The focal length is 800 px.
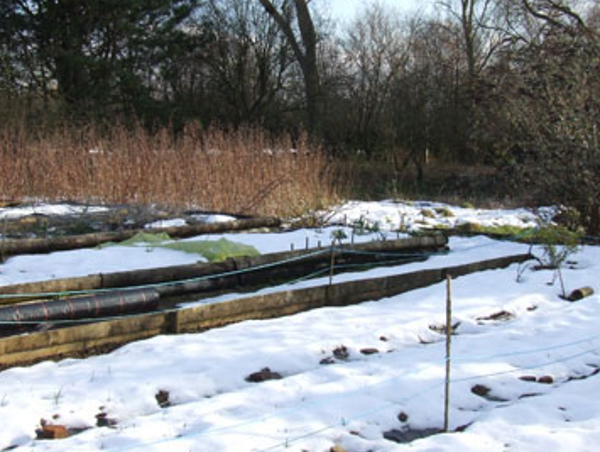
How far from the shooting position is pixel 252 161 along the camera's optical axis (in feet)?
44.8

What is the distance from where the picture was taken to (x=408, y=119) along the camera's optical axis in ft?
89.8

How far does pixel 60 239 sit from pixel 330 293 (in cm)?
322

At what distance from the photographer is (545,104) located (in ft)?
37.6

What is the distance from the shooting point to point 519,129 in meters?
11.9

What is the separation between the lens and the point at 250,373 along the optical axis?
5.04 meters

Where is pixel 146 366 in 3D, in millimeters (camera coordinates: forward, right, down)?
(5052, -949, 864)

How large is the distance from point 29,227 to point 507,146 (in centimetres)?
720

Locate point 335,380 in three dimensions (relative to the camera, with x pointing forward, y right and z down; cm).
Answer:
(492, 22, 93)

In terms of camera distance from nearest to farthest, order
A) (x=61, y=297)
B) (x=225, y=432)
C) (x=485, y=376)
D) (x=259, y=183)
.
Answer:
(x=225, y=432)
(x=485, y=376)
(x=61, y=297)
(x=259, y=183)

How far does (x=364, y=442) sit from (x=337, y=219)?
842 centimetres

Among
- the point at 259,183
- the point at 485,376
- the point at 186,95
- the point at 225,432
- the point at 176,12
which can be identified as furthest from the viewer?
the point at 186,95

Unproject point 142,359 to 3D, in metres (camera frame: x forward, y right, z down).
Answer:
(5.20, -1.00, 0.85)

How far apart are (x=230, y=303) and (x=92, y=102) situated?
1580 centimetres

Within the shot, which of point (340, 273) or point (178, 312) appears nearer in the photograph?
point (178, 312)

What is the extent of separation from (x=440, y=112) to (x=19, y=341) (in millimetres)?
23396

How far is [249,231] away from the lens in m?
10.7

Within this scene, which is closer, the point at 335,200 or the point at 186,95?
the point at 335,200

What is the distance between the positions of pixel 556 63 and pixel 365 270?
232 inches

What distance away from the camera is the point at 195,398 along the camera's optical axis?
15.2ft

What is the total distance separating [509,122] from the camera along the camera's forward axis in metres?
12.8

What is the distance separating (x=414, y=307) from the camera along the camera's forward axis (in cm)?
679

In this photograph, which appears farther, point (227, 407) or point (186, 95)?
point (186, 95)
